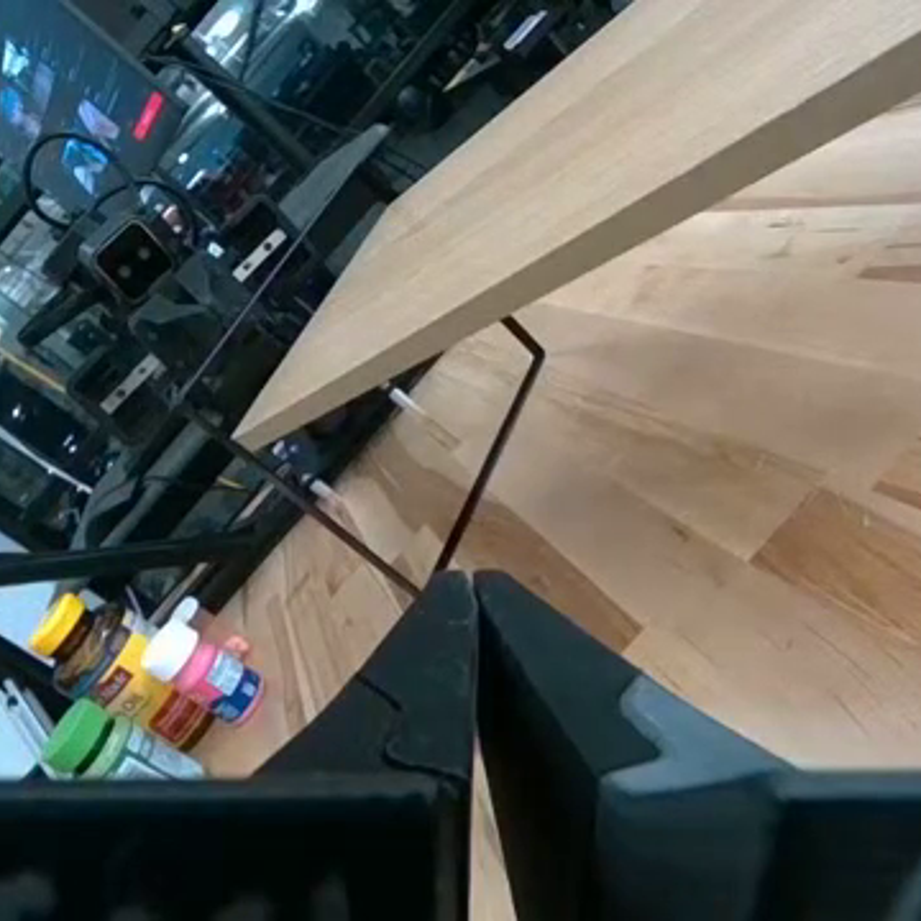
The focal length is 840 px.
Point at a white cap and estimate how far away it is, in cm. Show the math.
Position in the image: (172, 643)
Edge pixels: (151, 675), (186, 625)
Size in pixels = sqrt((186 - 151)^2 + (675 - 625)^2) = 61 px
True size ≈ 4.0 cm
Depth = focal length * true size / size in pixels = 840 * 4.0 / 61 = 55.1 cm
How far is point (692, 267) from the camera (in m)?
0.484
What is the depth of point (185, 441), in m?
1.193
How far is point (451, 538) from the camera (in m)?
0.500
